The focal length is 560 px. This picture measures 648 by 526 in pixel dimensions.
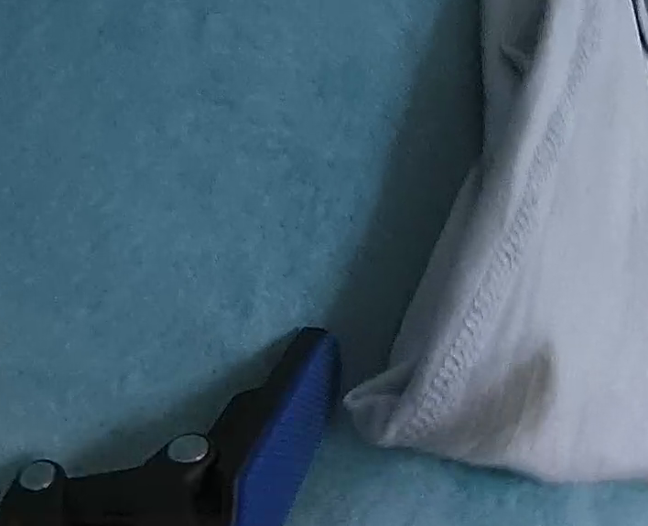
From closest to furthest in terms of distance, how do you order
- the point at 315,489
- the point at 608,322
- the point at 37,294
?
the point at 37,294, the point at 315,489, the point at 608,322

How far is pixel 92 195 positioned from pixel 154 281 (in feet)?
0.063

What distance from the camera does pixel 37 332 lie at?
9.0 centimetres

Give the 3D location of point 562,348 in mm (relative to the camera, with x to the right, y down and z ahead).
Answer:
(61, 24, 136)

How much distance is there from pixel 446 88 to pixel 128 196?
8.5cm

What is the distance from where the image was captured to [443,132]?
0.137 meters

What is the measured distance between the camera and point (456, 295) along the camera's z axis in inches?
4.59

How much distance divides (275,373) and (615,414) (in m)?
0.111

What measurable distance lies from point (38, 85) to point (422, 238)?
93 mm

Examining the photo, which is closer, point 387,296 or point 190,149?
point 190,149

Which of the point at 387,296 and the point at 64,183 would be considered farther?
the point at 387,296

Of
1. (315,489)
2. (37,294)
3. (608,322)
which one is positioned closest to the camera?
(37,294)

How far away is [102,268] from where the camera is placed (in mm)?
96

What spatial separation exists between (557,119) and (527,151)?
16 mm

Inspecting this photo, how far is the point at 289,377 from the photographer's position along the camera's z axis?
0.103 meters

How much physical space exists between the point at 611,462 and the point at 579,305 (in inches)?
2.31

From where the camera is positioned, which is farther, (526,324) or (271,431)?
(526,324)

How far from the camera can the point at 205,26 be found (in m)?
0.103

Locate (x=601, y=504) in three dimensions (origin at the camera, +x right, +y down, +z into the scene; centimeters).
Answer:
(9.5, 9.5, 17.5)

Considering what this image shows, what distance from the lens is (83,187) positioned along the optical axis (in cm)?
9.4

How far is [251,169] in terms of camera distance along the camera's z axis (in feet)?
0.364

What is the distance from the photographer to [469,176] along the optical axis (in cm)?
13.9

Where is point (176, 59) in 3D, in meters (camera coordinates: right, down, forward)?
(-0.031, -0.037, 0.101)
